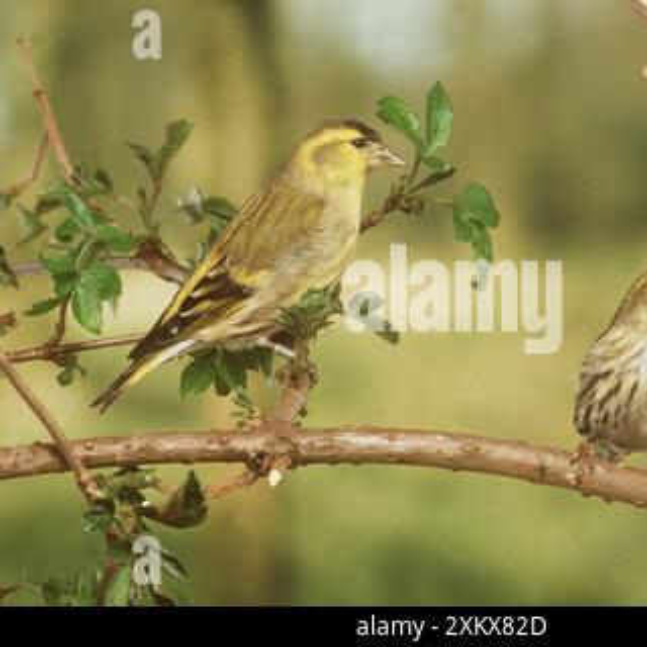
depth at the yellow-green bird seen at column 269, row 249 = 74 centimetres
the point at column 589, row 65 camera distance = 105 centimetres
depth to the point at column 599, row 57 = 104 centimetres
